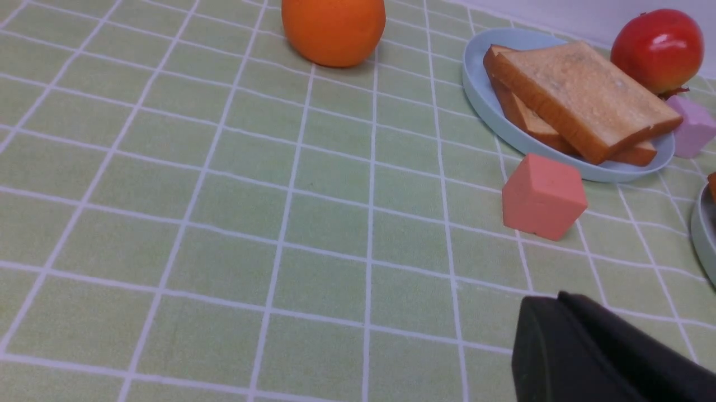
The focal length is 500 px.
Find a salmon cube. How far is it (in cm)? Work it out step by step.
Position in the image: (543, 195)
Edges: (505, 185), (584, 211)
Span in pixels = √((584 - 505)² + (211 - 185)²) = 83 px
Physical span ≈ 5.0 cm
Depth = focal length × physical span / span in pixels = 500 × 5.0 / 83 = 30.1 cm
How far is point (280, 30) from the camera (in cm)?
38.9
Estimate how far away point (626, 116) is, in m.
0.381
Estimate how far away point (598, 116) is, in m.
0.370
